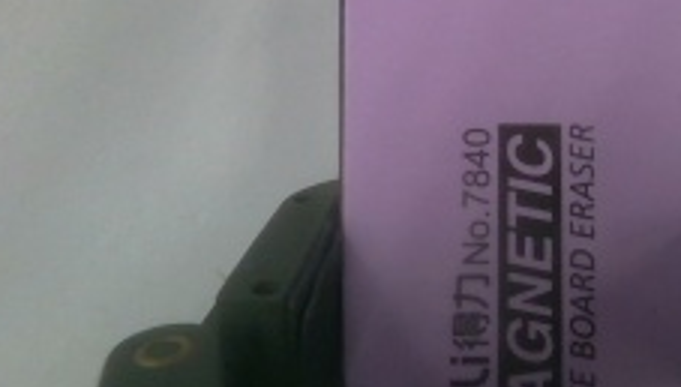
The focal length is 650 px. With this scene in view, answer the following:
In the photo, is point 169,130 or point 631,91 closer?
point 631,91

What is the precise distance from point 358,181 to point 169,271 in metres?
0.05

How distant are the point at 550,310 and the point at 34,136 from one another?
0.10m

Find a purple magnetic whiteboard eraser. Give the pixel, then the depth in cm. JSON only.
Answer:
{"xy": [523, 202], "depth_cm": 7.9}

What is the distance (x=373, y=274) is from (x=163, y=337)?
2.5 cm

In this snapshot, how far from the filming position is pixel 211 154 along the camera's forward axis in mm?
122

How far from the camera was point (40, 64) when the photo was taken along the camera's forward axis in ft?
0.41

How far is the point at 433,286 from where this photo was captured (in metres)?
0.08

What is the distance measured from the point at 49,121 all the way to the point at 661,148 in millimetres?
103

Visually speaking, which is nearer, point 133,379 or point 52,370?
point 133,379

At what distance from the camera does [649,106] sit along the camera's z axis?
0.253ft

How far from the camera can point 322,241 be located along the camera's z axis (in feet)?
0.27

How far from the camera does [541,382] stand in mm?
78

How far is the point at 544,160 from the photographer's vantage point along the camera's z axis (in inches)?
3.11

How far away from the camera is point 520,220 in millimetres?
79

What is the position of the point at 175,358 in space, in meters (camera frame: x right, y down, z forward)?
(-0.016, 0.017, 0.069)

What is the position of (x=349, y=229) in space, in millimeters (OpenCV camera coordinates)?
(1, 5, 83)
